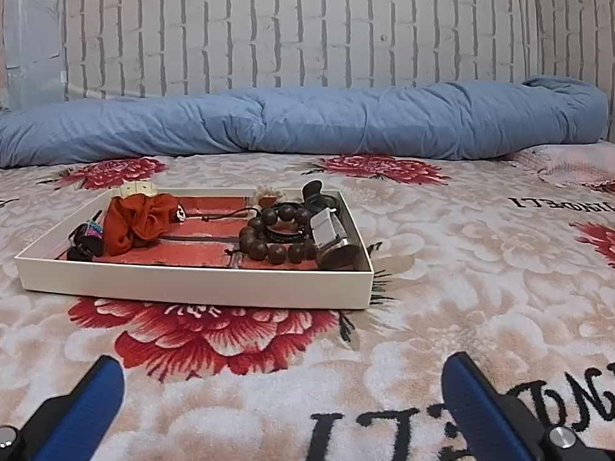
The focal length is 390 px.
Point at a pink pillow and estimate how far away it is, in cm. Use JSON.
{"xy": [602, 162], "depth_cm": 71.8}
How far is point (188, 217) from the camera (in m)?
0.502
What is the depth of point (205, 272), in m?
0.300
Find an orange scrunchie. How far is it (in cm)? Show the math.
Pixel: (138, 219)
Opposite edges: (140, 193), (140, 247)
Apparent span = 247 - 193 = 54 px
Actual span ≈ 5.9 cm
Distance from the camera = focal length · actual span / apparent span = 390 · 5.9 / 54 = 42.6 cm
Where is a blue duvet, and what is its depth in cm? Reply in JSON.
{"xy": [448, 120], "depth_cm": 84.7}
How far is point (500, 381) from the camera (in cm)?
21.3
